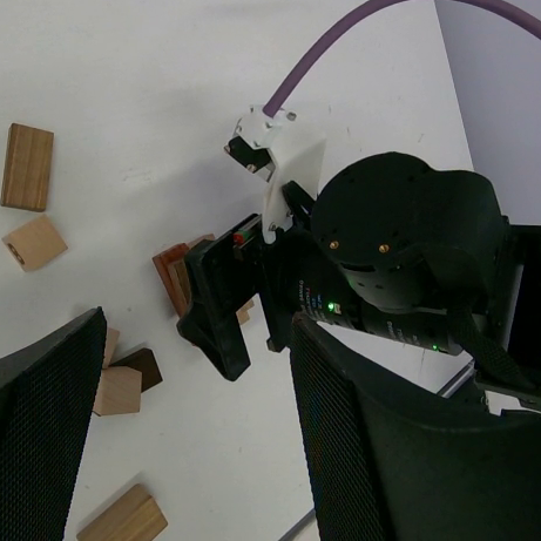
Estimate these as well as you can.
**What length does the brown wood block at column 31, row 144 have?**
About 2.3 in.

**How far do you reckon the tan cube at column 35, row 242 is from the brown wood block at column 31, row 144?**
About 2.9 in.

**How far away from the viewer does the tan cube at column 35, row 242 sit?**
About 12.6 in.

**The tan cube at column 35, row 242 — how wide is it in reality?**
About 1.4 in.

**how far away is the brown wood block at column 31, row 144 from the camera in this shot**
About 13.1 in.

